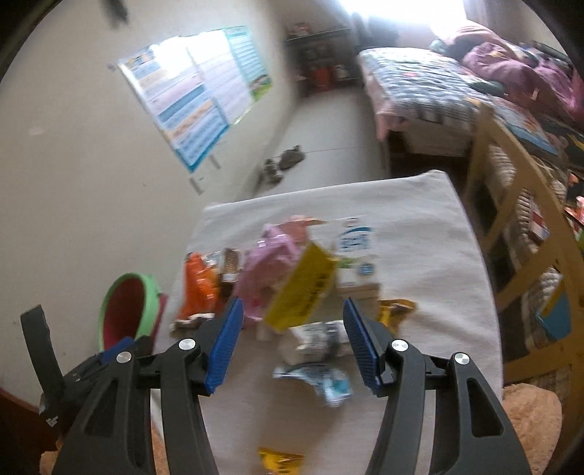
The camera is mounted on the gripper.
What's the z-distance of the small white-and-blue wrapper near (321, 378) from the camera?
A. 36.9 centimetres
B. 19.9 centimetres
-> B
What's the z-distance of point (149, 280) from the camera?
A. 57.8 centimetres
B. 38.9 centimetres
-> B
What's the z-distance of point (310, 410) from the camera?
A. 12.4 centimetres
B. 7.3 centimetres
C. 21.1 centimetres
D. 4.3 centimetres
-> C
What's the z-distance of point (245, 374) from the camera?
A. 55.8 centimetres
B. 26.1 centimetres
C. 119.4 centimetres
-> B
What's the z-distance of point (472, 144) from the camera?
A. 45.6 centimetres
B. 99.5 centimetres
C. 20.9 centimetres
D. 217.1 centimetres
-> A
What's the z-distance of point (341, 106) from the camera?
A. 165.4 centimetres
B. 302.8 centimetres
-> A
